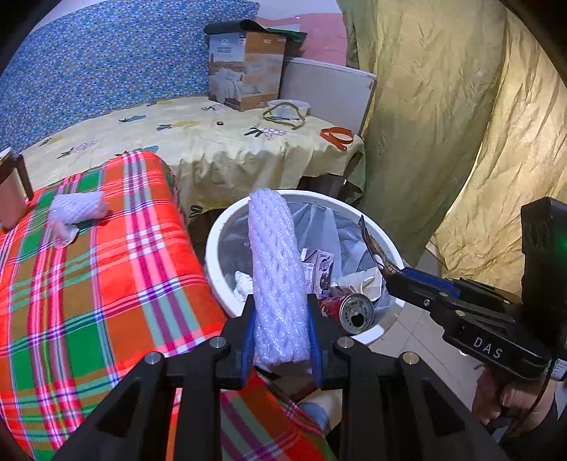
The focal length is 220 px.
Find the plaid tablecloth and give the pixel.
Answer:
(89, 284)

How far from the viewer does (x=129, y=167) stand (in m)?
0.306

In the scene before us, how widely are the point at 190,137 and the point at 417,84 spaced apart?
89.3 centimetres

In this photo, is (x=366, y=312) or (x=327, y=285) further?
(x=327, y=285)

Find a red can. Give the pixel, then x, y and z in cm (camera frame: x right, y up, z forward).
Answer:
[349,312], at (7.5, -7.4, 22.3)

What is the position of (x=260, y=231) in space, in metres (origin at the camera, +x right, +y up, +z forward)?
(-0.011, 0.008, 0.120)

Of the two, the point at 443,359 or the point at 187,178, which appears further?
the point at 443,359

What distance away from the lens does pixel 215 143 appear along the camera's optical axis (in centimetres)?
58.9

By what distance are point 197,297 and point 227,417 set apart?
0.340 ft

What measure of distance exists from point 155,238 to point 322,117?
3.711ft

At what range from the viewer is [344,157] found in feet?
2.754

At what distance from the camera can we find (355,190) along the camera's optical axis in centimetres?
101.0

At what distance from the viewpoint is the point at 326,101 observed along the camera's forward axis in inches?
38.02

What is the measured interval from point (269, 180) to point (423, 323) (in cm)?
87.6

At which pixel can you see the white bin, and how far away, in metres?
(220, 227), 0.240 metres

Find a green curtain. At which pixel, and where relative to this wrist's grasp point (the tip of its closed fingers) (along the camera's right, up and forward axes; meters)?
[443, 124], offset (0.620, 0.492, 0.432)

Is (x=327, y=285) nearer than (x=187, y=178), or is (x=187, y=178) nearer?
(x=327, y=285)

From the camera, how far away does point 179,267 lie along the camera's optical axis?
0.635 ft

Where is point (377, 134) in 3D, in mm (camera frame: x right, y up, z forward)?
(439, 500, 832)

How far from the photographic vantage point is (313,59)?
92.5 centimetres

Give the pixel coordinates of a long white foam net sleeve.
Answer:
[276, 270]

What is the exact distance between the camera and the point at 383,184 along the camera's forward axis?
88.1 cm
